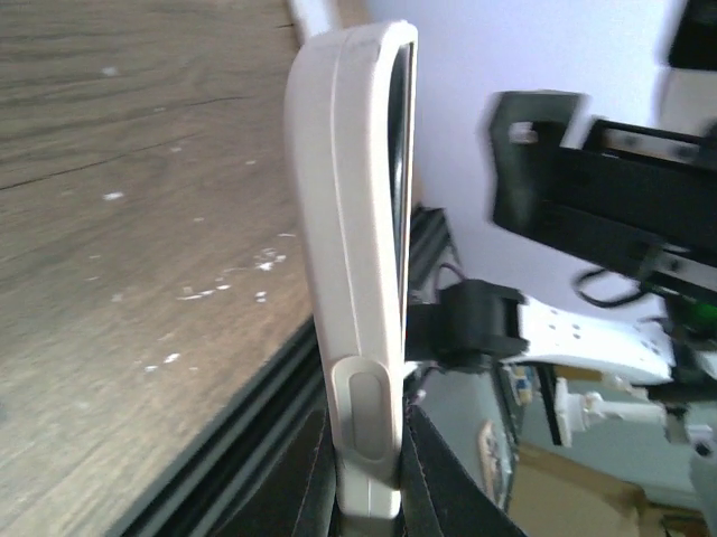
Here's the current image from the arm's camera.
Identify whichever of the case at pixel (353, 257) and the point at (110, 371) lies farther from the camera. The point at (110, 371).
What's farther from the viewpoint: the point at (651, 515) or the point at (520, 302)? The point at (651, 515).
Between the point at (670, 254) and the point at (455, 212), which is further from where the shot was taken? The point at (455, 212).
how far is it the point at (630, 410) to the case at pixel (353, 257) 146.0 centimeters.
I'd like to know which is nearer the camera: the point at (630, 410) or the point at (101, 131). The point at (101, 131).
how far is the point at (651, 515) from the point at (101, 131) in real life 389.6 centimeters.
Taking depth into account, what's the distance between the point at (110, 371) and the point at (455, 212)? 59.9 centimeters.
Distance of the point at (520, 302) relative to the point at (670, 254)? 25.6 centimeters.
